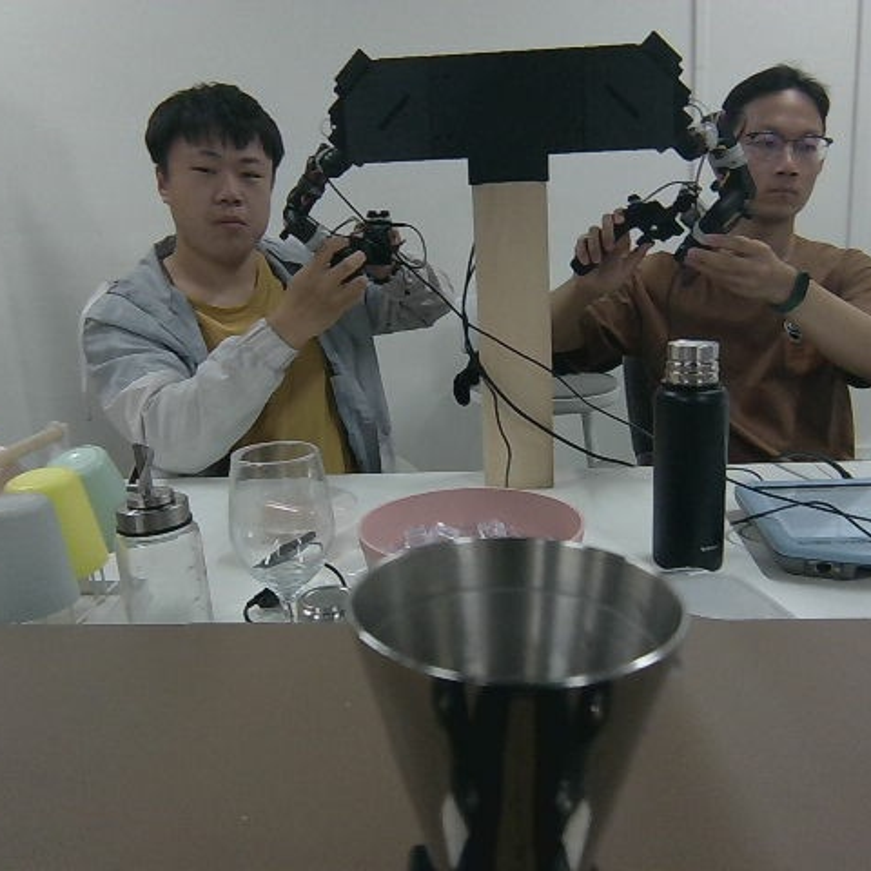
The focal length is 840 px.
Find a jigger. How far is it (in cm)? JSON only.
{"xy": [574, 626], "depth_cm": 21.3}
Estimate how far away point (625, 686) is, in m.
0.17
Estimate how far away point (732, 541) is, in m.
0.91
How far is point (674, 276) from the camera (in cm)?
153.9
